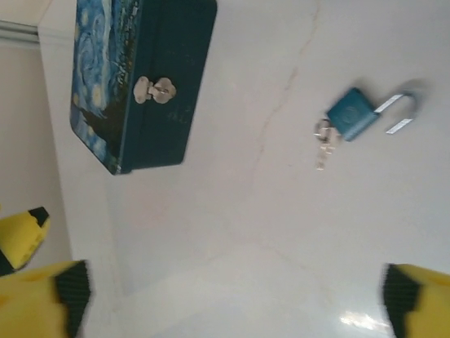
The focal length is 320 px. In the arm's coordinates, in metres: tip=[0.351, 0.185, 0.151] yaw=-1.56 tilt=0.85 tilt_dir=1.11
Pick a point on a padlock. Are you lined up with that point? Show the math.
Padlock: pixel (353, 113)
Spot straight below the gripper: (400, 200)
Error right in the picture ≈ -0.026 m
Error up in the picture ≈ 0.051 m
Picture right, in the arm's axes = (cos(yaw), sin(yaw)) = (cos(-1.56), sin(-1.56)) = (0.011, -1.000)
Picture up, in the arm's axes = (-sin(yaw), cos(yaw)) = (1.000, 0.011)
Move = error right × picture right + error up × picture up = -0.026 × (0.011, -1.000) + 0.051 × (1.000, 0.011) = (0.051, 0.027) m
Goal = tip + move = (0.351, 0.185) + (0.051, 0.027) = (0.402, 0.212) m
Length of the move = √(0.051² + 0.027²) = 0.058 m
Lined up (within 0.02 m)? 0.058 ≥ 0.02, so no
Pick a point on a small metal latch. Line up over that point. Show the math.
Small metal latch: pixel (163, 90)
Spot straight below the gripper: (400, 200)
Error right in the picture ≈ -0.182 m
Error up in the picture ≈ 0.074 m
Picture right, in the arm's axes = (cos(yaw), sin(yaw)) = (cos(-1.56), sin(-1.56)) = (0.011, -1.000)
Picture up, in the arm's axes = (-sin(yaw), cos(yaw)) = (1.000, 0.011)
Move = error right × picture right + error up × picture up = -0.182 × (0.011, -1.000) + 0.074 × (1.000, 0.011) = (0.072, 0.183) m
Goal = tip + move = (0.351, 0.185) + (0.072, 0.183) = (0.423, 0.368) m
Length of the move = √(0.072² + 0.183²) = 0.197 m
Already lined up (within 0.02 m)? 0.197 ≥ 0.02, so no
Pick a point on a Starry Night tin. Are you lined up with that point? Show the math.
Starry Night tin: pixel (145, 28)
Spot straight below the gripper: (400, 200)
Error right in the picture ≈ -0.167 m
Error up in the picture ≈ 0.118 m
Picture right, in the arm's axes = (cos(yaw), sin(yaw)) = (cos(-1.56), sin(-1.56)) = (0.011, -1.000)
Picture up, in the arm's axes = (-sin(yaw), cos(yaw)) = (1.000, 0.011)
Move = error right × picture right + error up × picture up = -0.167 × (0.011, -1.000) + 0.118 × (1.000, 0.011) = (0.116, 0.168) m
Goal = tip + move = (0.351, 0.185) + (0.116, 0.168) = (0.467, 0.353) m
Length of the move = √(0.116² + 0.168²) = 0.204 m
Lined up (within 0.02 m)? 0.204 ≥ 0.02, so no
